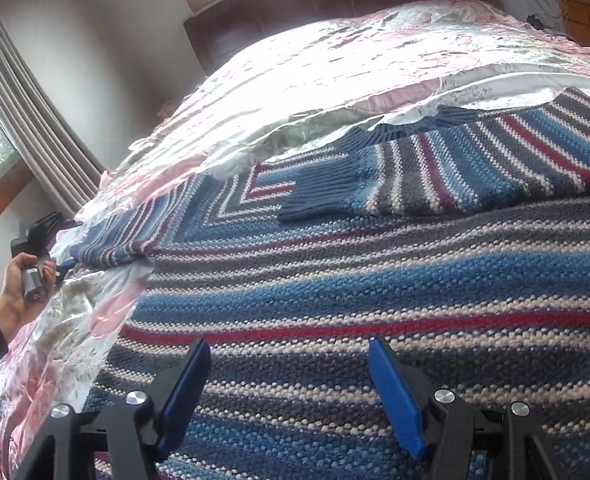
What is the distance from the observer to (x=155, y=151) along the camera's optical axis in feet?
2.56

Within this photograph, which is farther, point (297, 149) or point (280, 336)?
point (297, 149)

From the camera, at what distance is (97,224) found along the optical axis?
20.60 inches

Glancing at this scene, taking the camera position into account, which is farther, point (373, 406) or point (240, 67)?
point (240, 67)

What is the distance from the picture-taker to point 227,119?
653 millimetres

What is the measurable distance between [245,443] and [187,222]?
0.26 meters

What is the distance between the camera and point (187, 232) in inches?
11.97

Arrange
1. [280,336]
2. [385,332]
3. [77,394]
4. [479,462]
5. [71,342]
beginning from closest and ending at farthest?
[479,462] → [385,332] → [280,336] → [77,394] → [71,342]

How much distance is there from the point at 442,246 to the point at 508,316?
6.4cm

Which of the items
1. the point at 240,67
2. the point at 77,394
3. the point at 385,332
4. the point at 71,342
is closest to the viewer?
the point at 385,332

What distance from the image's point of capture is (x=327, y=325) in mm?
151

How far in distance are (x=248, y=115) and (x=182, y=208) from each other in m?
0.37

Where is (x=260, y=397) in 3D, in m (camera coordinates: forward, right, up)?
(0.132, -0.018, -0.083)

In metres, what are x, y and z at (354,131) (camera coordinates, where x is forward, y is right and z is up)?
(0.353, 0.079, 0.145)

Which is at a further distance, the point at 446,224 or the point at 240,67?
the point at 240,67

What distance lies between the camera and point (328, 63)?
737mm

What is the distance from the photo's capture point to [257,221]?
283 mm

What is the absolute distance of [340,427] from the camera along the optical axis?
0.10 metres

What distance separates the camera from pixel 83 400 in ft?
0.57

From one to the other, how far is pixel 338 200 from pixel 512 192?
14.3 centimetres

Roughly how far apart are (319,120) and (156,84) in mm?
1932

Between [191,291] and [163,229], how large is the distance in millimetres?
128

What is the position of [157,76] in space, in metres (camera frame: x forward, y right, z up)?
(1.645, -0.995, 1.237)
